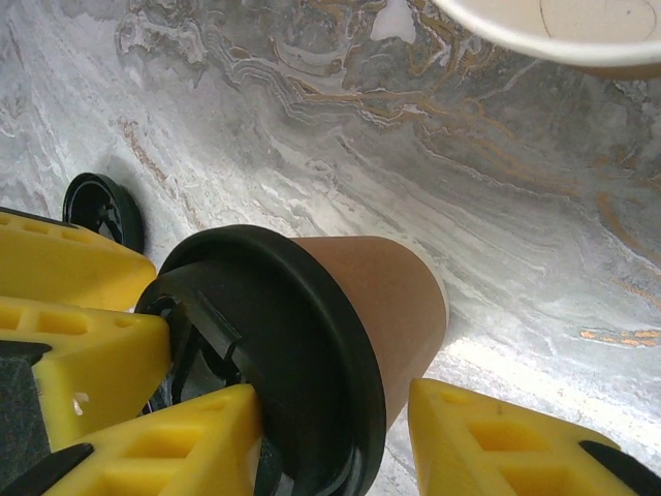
Hey, are your fingertips off to the right of the black lid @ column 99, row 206? True or false?
True.

In the photo, is the black lid right or left of the brown cup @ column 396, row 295?
left

If the brown cup were pushed to the black lid, would it move closer to the viewer or farther from the viewer?
farther

